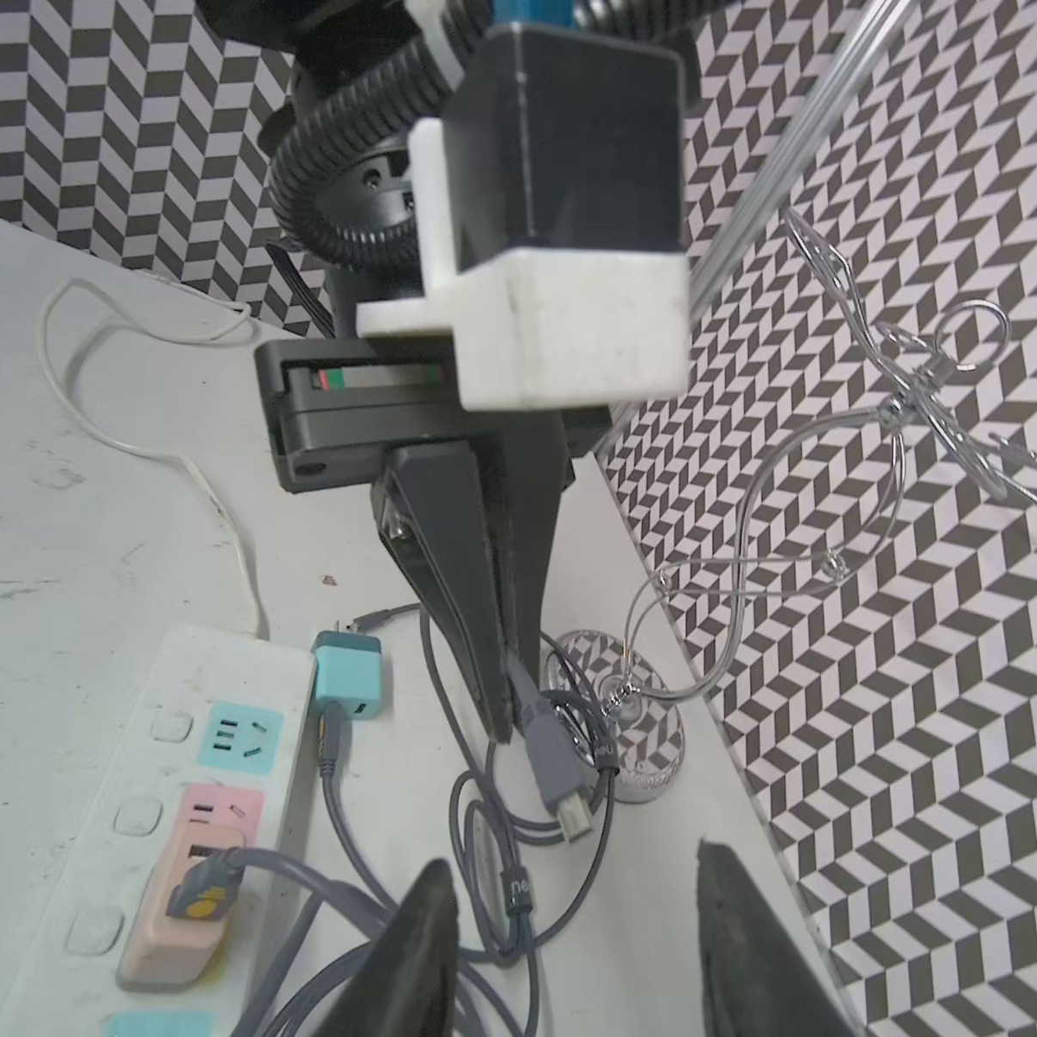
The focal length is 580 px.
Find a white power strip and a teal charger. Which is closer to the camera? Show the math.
White power strip: at (222, 678), depth: about 32.7 cm
Teal charger: at (349, 653), depth: about 38.5 cm
Depths: 32.7 < 38.5
Answer: white power strip
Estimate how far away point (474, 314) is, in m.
0.09
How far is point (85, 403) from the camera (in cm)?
43.1
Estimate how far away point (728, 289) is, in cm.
69.5
